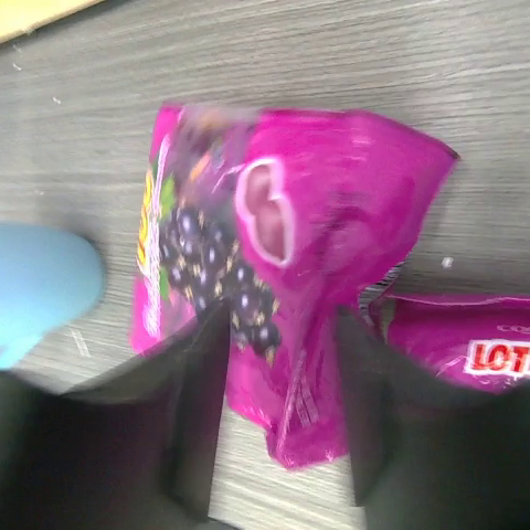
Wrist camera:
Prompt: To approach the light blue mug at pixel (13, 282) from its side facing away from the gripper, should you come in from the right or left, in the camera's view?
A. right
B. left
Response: B

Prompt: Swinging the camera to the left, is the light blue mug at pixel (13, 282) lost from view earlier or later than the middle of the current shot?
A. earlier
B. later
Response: B

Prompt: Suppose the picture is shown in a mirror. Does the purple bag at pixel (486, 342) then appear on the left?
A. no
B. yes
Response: B

